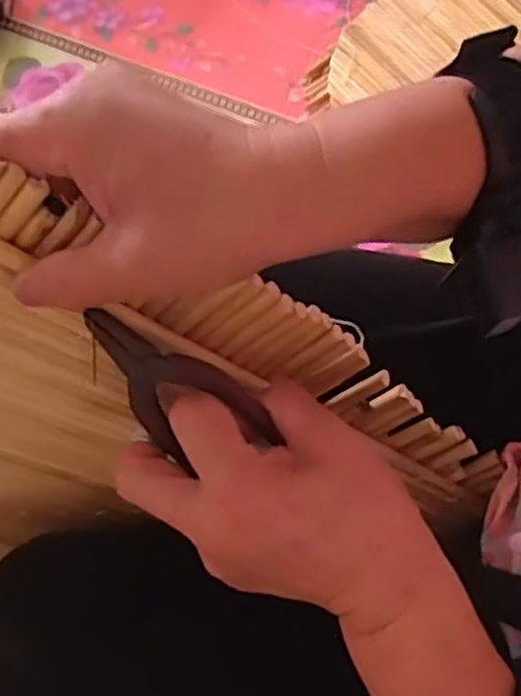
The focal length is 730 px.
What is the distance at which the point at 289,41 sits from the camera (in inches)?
38.94

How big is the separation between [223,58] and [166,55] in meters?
0.083

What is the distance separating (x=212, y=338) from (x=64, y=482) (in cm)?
14.4

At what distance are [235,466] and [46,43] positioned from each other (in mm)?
912

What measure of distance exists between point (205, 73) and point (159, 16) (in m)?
0.109

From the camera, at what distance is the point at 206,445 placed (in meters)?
0.271

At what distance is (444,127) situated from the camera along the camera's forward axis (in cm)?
25.7

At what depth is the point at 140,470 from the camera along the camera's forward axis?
0.968 ft

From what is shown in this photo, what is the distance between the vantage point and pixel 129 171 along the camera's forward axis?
0.236m

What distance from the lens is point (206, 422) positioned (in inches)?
10.86

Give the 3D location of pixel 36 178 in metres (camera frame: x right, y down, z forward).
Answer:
(-0.076, -0.056, 0.257)

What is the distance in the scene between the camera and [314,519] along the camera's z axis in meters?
0.265

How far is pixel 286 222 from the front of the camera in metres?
0.250

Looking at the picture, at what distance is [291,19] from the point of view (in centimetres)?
101.7

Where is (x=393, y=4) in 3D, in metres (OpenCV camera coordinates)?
(0.174, -0.437, 0.966)

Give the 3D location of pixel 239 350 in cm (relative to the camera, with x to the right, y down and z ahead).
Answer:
(-0.9, 0.2, 32.3)
